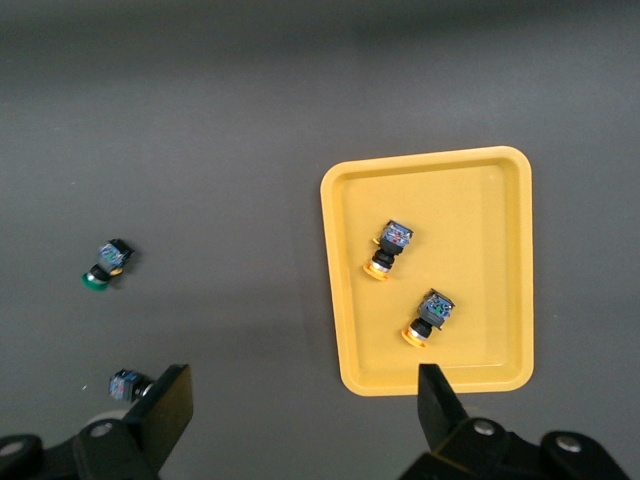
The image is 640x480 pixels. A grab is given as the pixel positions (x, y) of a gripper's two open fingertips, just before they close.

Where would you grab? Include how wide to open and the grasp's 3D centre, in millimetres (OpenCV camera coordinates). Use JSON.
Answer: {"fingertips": [[96, 250], [124, 282]], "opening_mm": 65, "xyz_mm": [-326, 38, 592]}

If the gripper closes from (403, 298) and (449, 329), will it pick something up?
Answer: Yes

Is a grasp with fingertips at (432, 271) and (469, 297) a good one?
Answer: No

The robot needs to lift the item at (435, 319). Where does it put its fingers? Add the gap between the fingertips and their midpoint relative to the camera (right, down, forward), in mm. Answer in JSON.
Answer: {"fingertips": [[426, 277], [447, 332]], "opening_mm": 87, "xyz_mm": [160, 89, 542]}

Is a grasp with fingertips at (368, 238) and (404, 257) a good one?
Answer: Yes

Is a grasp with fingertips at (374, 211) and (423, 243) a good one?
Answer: Yes

